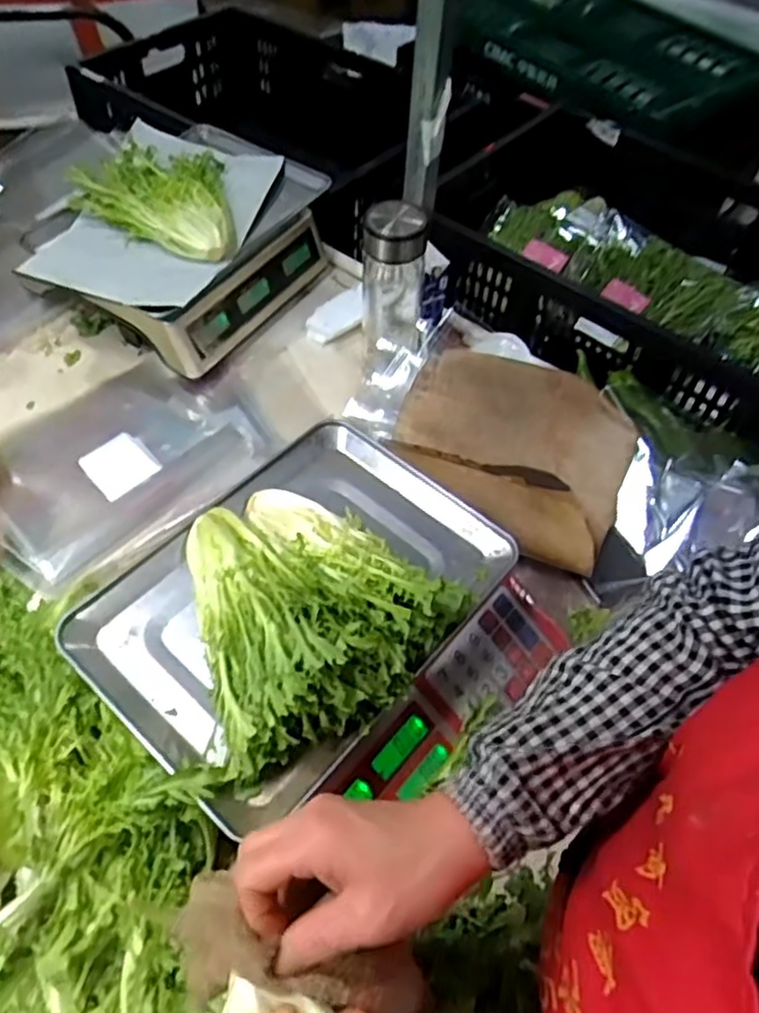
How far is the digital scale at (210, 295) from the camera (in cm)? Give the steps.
Edges: (321, 174), (166, 365)
Real size: about 31.6 cm
Size in pixels = sqrt((321 - 166)^2 + (365 - 174)^2) = 246 px
Focal length: about 690 px
Distance = focal length * real size / size in pixels = 690 * 31.6 / 246 = 88.6 cm
